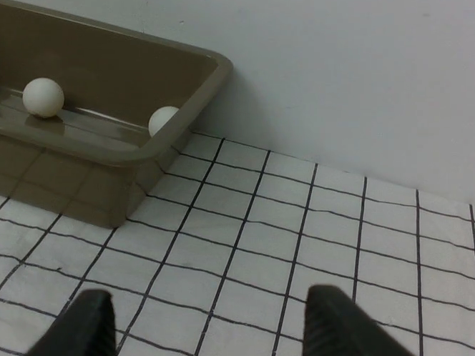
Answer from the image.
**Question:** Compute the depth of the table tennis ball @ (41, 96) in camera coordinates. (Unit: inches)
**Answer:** 25.3 in

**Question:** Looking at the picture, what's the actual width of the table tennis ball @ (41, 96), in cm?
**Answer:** 4.0 cm

